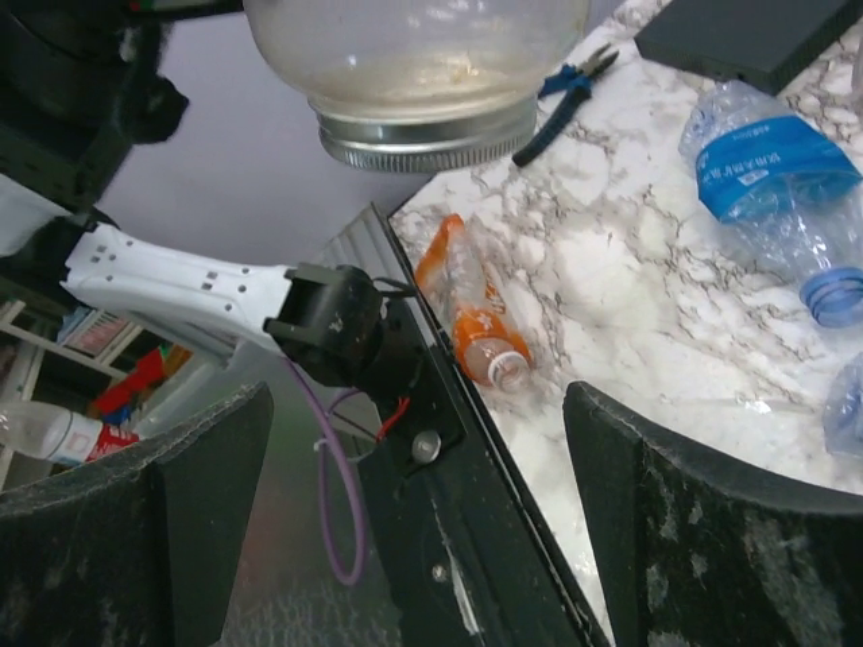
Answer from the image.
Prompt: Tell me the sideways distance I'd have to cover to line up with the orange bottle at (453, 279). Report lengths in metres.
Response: Just about 0.02m right.

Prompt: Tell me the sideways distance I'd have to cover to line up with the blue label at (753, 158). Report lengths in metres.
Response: Just about 0.22m right.

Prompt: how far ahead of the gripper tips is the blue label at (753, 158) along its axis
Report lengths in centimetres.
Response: 23cm forward.

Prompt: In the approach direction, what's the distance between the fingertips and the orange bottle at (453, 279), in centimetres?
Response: Still 24cm.

